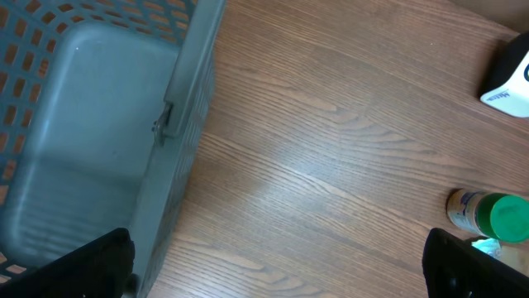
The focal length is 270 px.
fingers to the basket located at (107, 70) how far -> 42.2 cm.
Estimate the distance from the fingertips to the round lid located at (509, 212). -> 43.5 cm.
